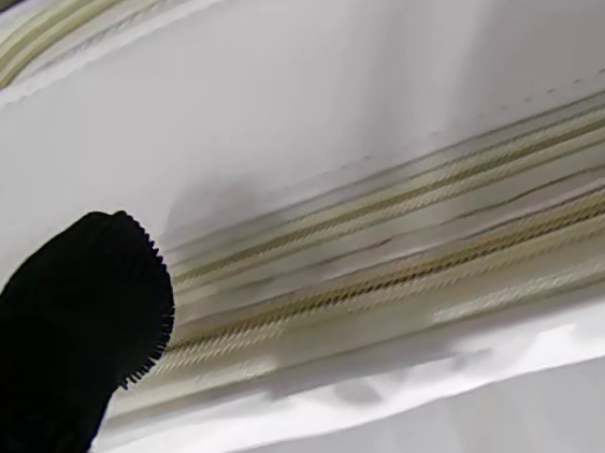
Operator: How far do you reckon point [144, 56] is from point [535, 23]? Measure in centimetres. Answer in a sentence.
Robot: Point [535, 23] lies at a distance from point [144, 56] of about 9.4 cm.
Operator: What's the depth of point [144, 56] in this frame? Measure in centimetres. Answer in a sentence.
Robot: Point [144, 56] is at a depth of 15.6 cm.
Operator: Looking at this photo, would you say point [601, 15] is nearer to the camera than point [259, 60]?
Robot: Yep.
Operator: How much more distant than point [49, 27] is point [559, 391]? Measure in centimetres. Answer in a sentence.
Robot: The distance from the camera to point [559, 391] exceeds that to point [49, 27] by 25.6 cm.
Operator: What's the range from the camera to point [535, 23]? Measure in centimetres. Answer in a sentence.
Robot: Point [535, 23] appears at a camera distance of 12.4 cm.
